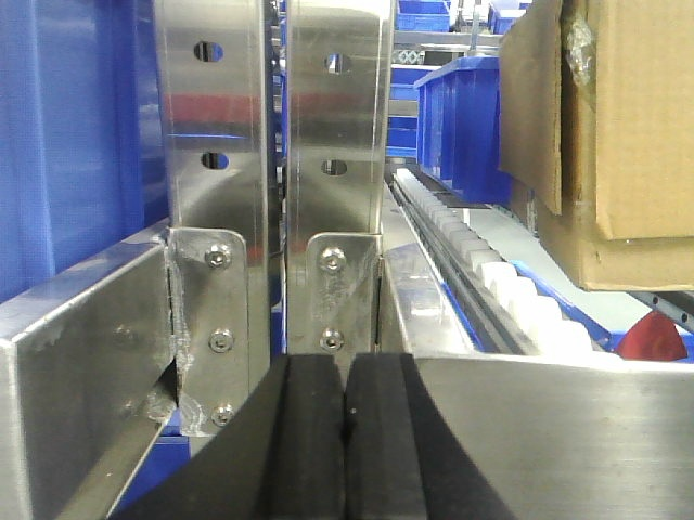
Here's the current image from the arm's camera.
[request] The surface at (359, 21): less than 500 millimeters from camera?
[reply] yep
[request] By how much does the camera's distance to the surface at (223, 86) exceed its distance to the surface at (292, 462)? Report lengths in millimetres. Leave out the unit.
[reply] 158
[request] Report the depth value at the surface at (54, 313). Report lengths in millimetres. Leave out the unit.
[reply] 162
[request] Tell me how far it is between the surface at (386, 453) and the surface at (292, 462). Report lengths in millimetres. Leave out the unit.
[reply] 14
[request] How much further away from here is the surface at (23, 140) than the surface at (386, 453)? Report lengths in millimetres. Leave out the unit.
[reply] 137
